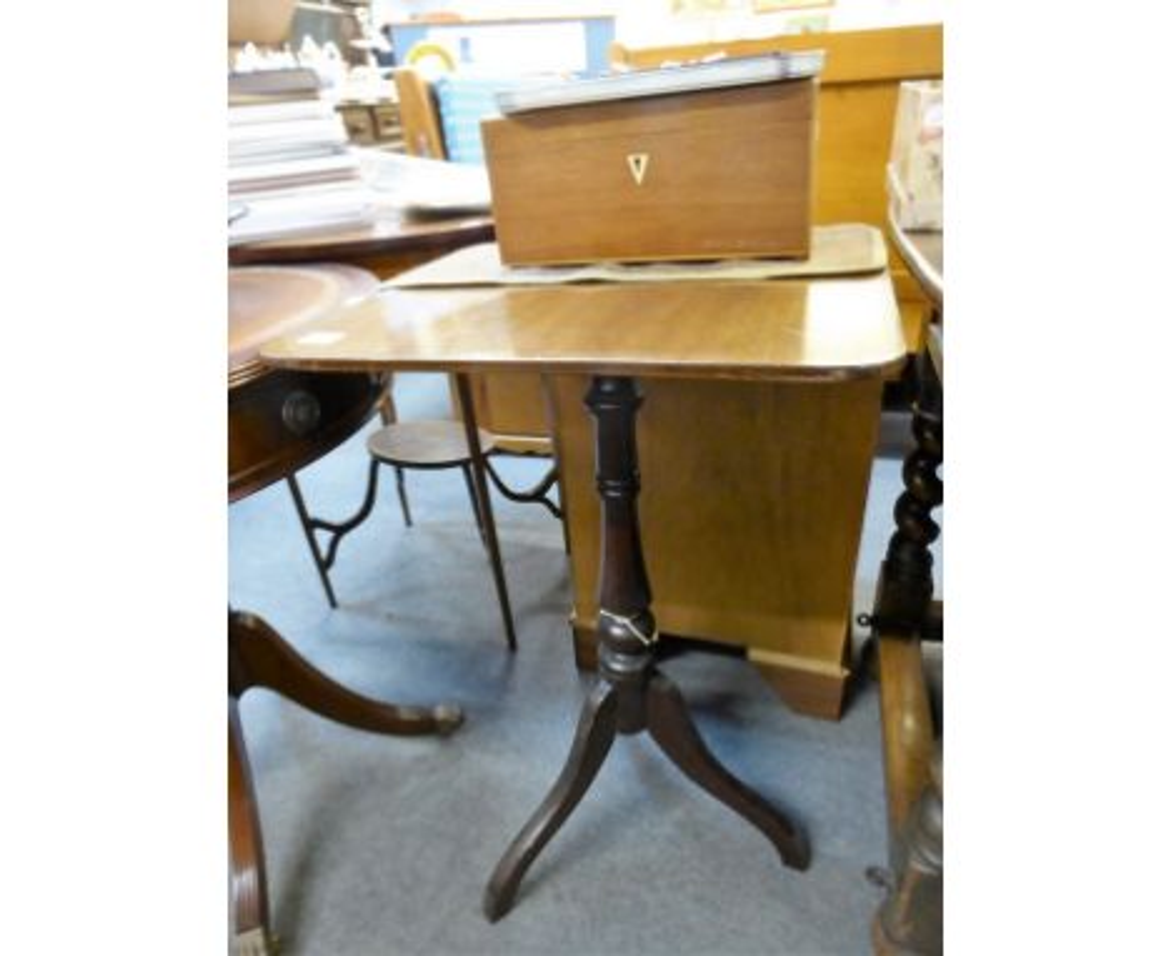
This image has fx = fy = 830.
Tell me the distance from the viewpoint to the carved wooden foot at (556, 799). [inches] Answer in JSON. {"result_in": 37.5}
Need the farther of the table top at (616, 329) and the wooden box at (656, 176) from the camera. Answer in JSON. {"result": "wooden box"}
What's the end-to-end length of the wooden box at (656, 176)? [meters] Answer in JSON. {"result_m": 0.294}
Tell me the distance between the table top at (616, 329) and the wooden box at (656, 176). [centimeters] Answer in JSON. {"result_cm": 20.2}
